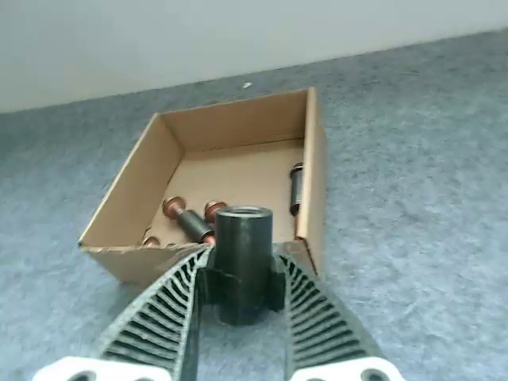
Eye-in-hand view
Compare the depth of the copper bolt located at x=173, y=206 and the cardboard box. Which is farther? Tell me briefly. Farther: the cardboard box
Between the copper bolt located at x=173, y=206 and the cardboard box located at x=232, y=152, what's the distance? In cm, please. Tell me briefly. Somewhere around 8.6 centimetres.
